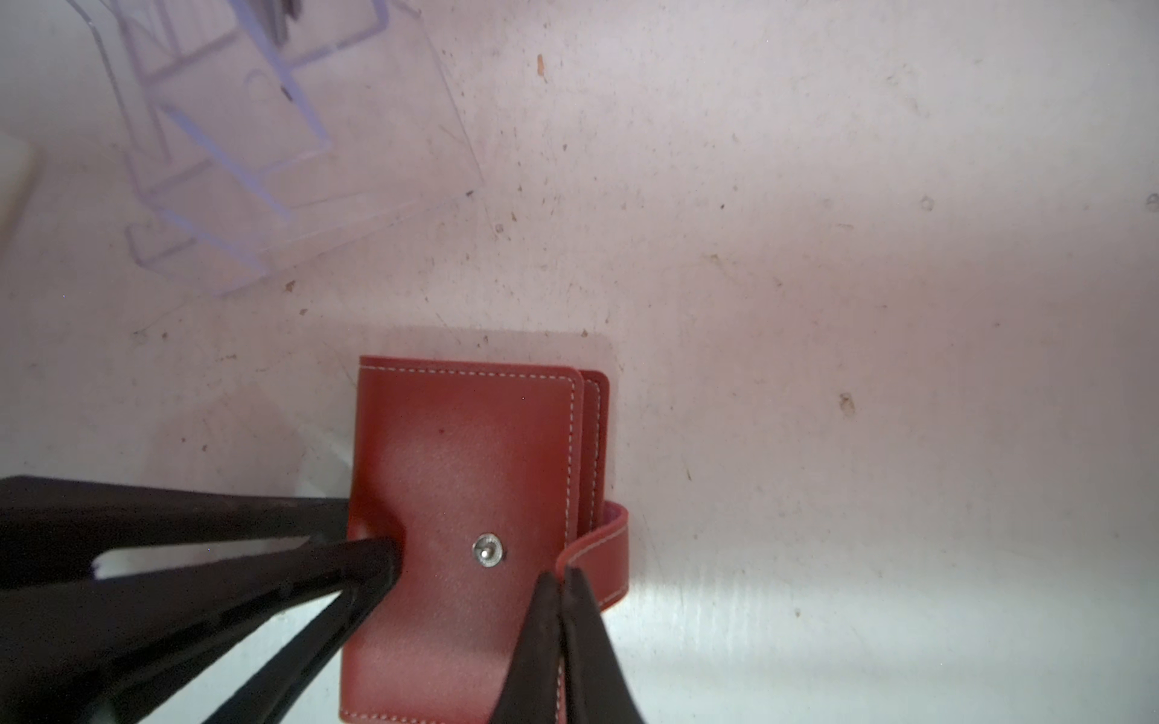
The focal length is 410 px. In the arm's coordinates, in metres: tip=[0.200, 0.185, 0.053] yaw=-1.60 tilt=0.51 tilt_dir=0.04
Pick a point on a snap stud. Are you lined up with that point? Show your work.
Snap stud: pixel (487, 550)
Spot straight below the gripper: (554, 550)
Gap right in the image: about -0.020 m
Gap up in the image: about -0.002 m
Image right, in the arm's axes = (cos(yaw), sin(yaw)) = (cos(-1.60), sin(-1.60)) = (-0.029, -1.000)
Image up, in the arm's axes = (-sin(yaw), cos(yaw)) = (1.000, -0.029)
Move = gap right * image right + gap up * image up = -0.020 * (-0.029, -1.000) + (-0.002) * (1.000, -0.029) = (-0.001, 0.020) m
New position = tip + move = (0.200, 0.185) + (-0.001, 0.020) = (0.199, 0.205) m
Distance to move = sqrt((-0.001)^2 + 0.020^2) = 0.02002 m
Lined up (within 0.02 m)? 0.02002 >= 0.02, so no
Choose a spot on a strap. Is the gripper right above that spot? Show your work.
Strap: pixel (602, 541)
Spot straight below the gripper: (554, 550)
Gap right in the image: about 0.013 m
Gap up in the image: about 0.004 m
Image right, in the arm's axes = (cos(yaw), sin(yaw)) = (cos(-1.60), sin(-1.60)) = (-0.029, -1.000)
Image up, in the arm's axes = (-sin(yaw), cos(yaw)) = (1.000, -0.029)
Move = gap right * image right + gap up * image up = 0.013 * (-0.029, -1.000) + 0.004 * (1.000, -0.029) = (0.004, -0.013) m
New position = tip + move = (0.200, 0.185) + (0.004, -0.013) = (0.204, 0.172) m
Distance to move = sqrt(0.004^2 + (-0.013)^2) = 0.014 m
Lined up (within 0.02 m)? 0.014 < 0.02, so yes
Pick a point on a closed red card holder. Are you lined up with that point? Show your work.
Closed red card holder: pixel (463, 450)
Spot straight below the gripper: (554, 550)
Gap right in the image: about -0.028 m
Gap up in the image: about 0.026 m
Image right, in the arm's axes = (cos(yaw), sin(yaw)) = (cos(-1.60), sin(-1.60)) = (-0.029, -1.000)
Image up, in the arm's axes = (-sin(yaw), cos(yaw)) = (1.000, -0.029)
Move = gap right * image right + gap up * image up = -0.028 * (-0.029, -1.000) + 0.026 * (1.000, -0.029) = (0.027, 0.027) m
New position = tip + move = (0.200, 0.185) + (0.027, 0.027) = (0.227, 0.212) m
Distance to move = sqrt(0.027^2 + 0.027^2) = 0.038 m
Lined up (within 0.02 m)? 0.038 >= 0.02, so no
